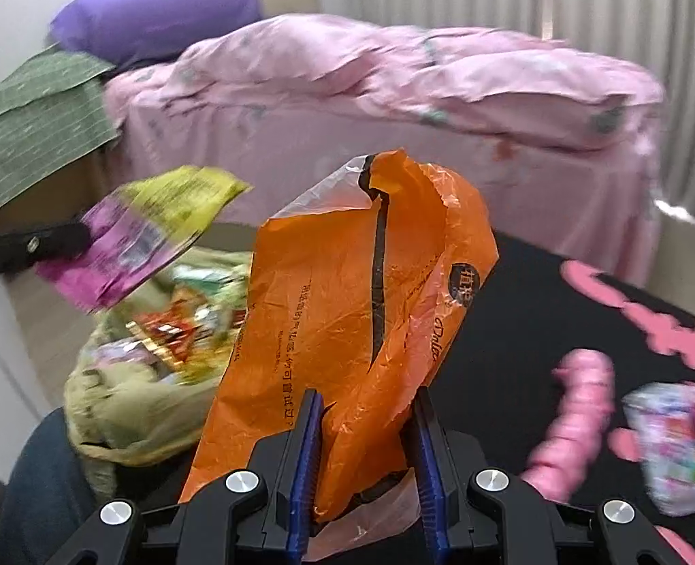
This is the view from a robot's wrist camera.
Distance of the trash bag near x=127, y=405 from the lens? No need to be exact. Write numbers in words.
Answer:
Two hundred fifty-five millimetres
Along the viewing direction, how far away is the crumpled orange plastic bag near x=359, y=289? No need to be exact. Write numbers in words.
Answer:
One hundred twenty-three millimetres
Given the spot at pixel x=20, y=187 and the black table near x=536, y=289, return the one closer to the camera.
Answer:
The black table near x=536, y=289
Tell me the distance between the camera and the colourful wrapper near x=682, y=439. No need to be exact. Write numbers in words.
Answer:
Two hundred fifteen millimetres
